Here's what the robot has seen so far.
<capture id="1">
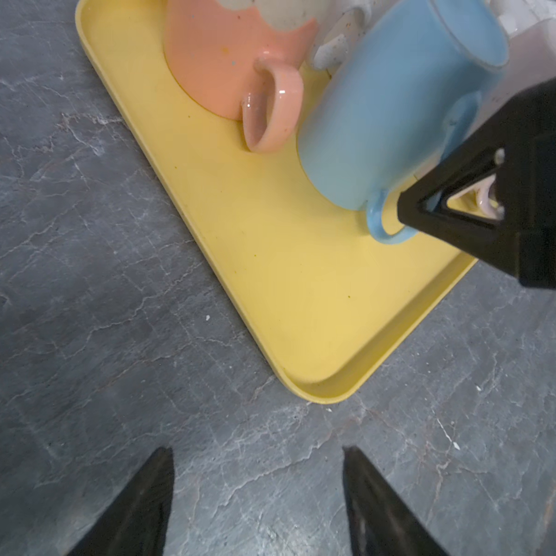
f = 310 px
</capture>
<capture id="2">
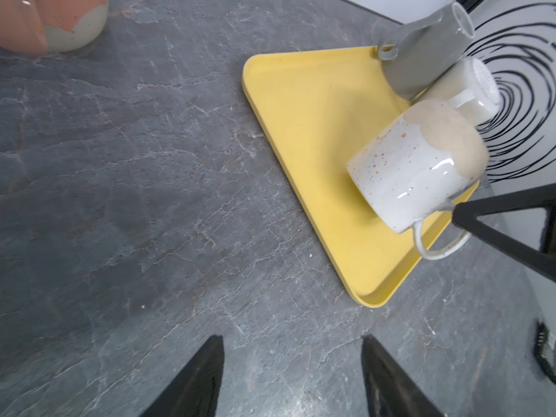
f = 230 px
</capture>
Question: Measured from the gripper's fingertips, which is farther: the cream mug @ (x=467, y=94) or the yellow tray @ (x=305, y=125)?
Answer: the cream mug

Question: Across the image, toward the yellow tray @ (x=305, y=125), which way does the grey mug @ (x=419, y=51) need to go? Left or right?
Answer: left

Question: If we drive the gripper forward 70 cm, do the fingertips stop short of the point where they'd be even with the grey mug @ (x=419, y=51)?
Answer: no

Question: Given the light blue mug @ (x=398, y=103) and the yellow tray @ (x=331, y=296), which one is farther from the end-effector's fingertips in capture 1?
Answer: the light blue mug

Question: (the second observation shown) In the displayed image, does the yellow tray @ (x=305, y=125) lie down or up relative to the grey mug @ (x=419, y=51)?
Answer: down

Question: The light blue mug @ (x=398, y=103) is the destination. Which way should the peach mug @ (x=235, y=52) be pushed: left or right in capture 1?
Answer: right

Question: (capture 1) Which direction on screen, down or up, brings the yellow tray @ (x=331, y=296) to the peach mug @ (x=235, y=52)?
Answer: up

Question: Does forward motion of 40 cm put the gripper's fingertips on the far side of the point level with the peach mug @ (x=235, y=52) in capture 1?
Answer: yes

